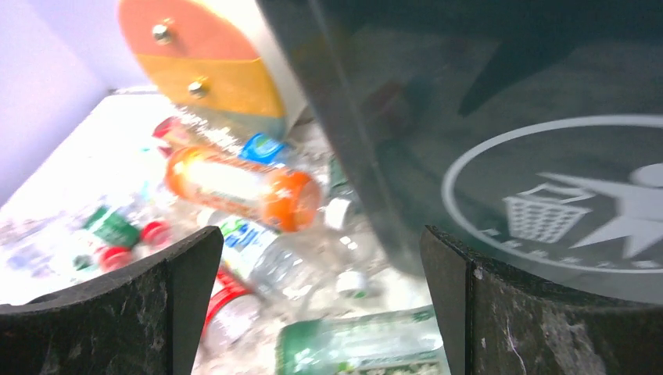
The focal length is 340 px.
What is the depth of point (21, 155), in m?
0.683
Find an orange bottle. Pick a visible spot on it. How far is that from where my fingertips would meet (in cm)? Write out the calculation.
Where the fingertips would meet: pixel (318, 231), depth ≈ 14.9 cm
Orange bottle: pixel (270, 194), depth ≈ 33.0 cm
Forward = object depth − fingertip depth = 33.0 − 14.9 = 18.1 cm
Right of the fingertips ≈ -5.5 cm
Down from the fingertips ≈ -1.3 cm
Straight-line distance = √(forward² + right² + down²) = √(18.1² + (-5.5)² + (-1.3)²) = 19.0 cm
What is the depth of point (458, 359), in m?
0.106
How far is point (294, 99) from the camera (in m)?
0.414
